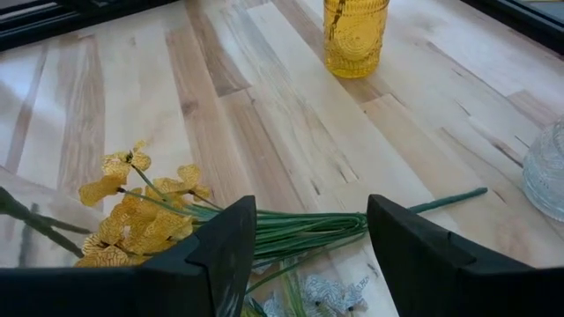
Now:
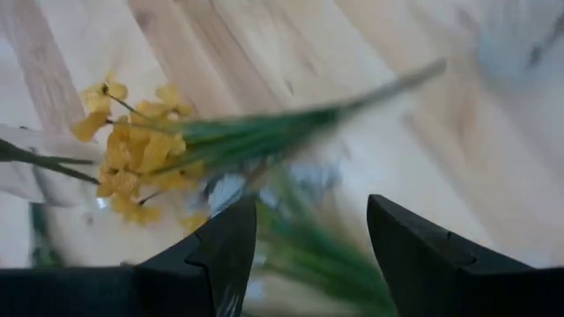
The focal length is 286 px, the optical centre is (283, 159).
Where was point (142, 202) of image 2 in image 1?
hidden
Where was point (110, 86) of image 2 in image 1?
[135, 155]
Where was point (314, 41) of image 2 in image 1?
[346, 150]
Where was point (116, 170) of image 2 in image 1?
[107, 244]
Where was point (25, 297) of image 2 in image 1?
on the gripper
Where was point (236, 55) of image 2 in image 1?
[267, 150]
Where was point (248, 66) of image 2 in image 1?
[277, 163]
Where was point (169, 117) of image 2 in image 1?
[183, 197]
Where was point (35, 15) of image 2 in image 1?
[98, 92]
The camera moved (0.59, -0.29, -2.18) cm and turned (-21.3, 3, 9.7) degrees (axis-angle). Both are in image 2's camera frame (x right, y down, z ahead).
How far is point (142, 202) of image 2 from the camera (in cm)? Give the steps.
Match in image 1: hidden, so can't triangulate
Depth by eye ≈ 25.6 cm
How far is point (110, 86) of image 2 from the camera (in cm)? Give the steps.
Match in image 1: (135, 155)
Lens distortion: small
Without the rotation = (135, 155) rotated by (21.3, -3, -9.7) degrees = (97, 72)
Disparity in y = 72 - 86 = -14 px
Pixels from centre = 72 - 159 = -87 px
Depth = (focal length × move down - pixels from centre × move ahead) / disparity = (286 × (-0.29) - (-87) × (-2.18)) / (-14) = (-82.94 - 189.66) / (-14) = -272.6 / (-14) = 19.5 cm
